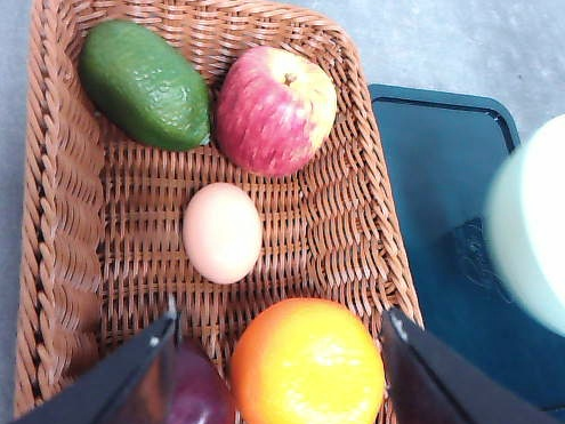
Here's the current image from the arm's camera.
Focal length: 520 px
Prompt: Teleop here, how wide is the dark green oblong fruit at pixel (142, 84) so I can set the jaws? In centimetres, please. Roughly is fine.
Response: 5 centimetres

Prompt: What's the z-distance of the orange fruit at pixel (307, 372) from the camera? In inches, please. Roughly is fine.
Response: The camera is 10 inches from the orange fruit at pixel (307, 372).

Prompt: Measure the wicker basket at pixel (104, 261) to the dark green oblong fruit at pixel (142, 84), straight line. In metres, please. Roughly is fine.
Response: Roughly 0.10 metres.

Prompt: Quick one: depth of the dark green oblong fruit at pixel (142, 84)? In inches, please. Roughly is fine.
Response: 11 inches from the camera.

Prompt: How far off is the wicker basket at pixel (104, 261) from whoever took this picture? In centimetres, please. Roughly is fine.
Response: The wicker basket at pixel (104, 261) sits about 29 centimetres away.

